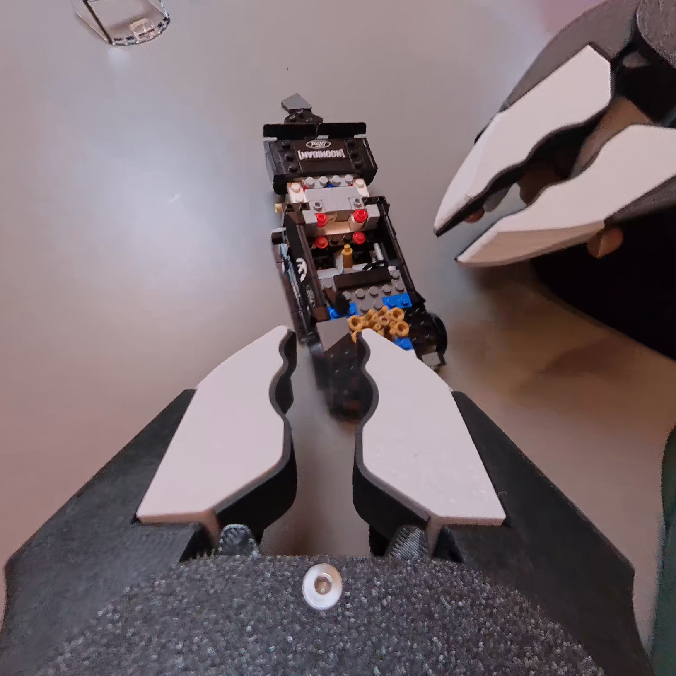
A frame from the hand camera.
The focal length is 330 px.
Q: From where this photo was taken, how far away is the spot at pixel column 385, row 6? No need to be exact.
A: 31cm
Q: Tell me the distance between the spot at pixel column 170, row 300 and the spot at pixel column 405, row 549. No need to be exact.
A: 17cm
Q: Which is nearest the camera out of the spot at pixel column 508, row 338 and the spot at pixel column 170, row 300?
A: The spot at pixel column 170, row 300
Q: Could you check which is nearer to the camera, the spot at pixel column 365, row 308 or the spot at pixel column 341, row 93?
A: The spot at pixel column 365, row 308
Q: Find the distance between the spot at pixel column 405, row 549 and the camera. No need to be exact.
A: 5cm
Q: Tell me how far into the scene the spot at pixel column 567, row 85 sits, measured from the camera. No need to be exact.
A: 15cm
